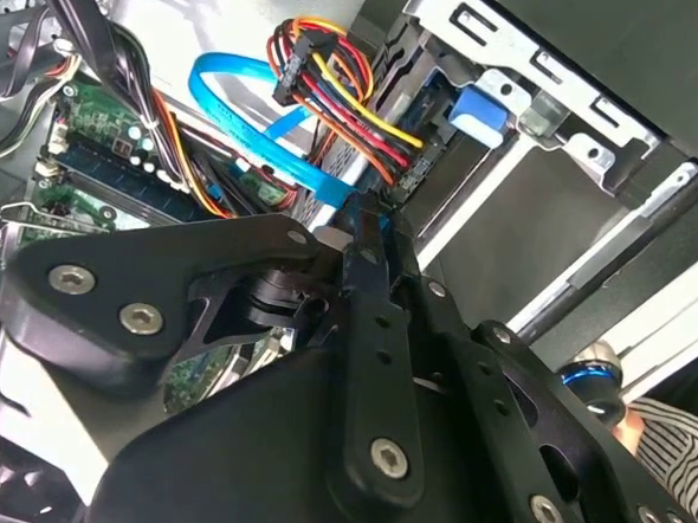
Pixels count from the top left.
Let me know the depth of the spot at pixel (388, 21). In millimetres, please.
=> 252
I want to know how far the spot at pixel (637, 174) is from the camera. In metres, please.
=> 0.139
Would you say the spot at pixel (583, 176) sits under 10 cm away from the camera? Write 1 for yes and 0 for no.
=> 0
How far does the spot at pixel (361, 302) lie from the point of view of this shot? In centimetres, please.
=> 9.3
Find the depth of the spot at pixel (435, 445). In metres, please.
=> 0.079
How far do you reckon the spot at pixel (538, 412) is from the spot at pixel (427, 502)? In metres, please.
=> 0.046
